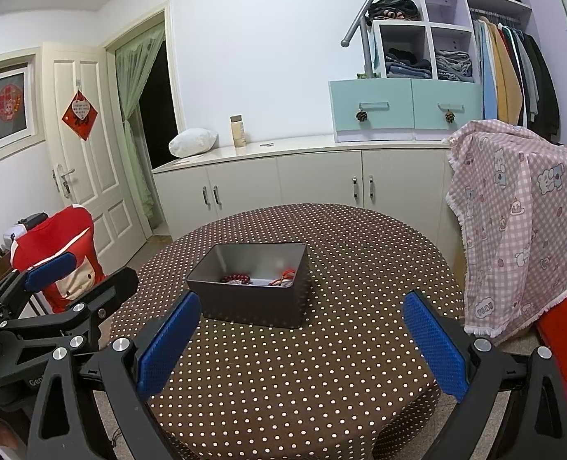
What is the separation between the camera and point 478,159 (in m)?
0.74

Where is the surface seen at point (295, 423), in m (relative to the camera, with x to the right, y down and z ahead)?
(0.007, 0.176, 0.181)

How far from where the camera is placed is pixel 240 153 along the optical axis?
1.21 meters

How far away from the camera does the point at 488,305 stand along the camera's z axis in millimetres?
593

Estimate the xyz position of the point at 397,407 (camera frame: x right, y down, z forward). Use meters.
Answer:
(0.100, 0.165, 0.173)

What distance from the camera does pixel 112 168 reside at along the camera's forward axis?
1.82m

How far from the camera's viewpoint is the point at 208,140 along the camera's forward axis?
1.52 metres

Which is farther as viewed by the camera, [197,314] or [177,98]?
[177,98]

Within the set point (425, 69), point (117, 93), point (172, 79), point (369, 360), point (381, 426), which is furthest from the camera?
point (117, 93)

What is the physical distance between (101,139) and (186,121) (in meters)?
0.84

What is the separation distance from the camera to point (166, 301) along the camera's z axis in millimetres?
364

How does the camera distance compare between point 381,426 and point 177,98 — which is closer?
point 381,426

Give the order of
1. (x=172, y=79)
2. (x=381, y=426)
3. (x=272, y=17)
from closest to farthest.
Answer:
(x=381, y=426), (x=272, y=17), (x=172, y=79)

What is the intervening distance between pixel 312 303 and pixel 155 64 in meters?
2.39

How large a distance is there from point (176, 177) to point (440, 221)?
4.451ft

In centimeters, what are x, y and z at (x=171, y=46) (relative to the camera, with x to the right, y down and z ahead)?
(-84.8, -131.6, 135.7)

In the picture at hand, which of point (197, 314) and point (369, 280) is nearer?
point (197, 314)

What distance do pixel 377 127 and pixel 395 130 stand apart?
0.09 m

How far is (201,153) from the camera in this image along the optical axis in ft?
4.95

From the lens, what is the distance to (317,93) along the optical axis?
4.287ft

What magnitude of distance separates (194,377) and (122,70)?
8.529ft

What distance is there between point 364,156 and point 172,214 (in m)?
1.09

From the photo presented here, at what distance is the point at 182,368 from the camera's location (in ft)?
0.82
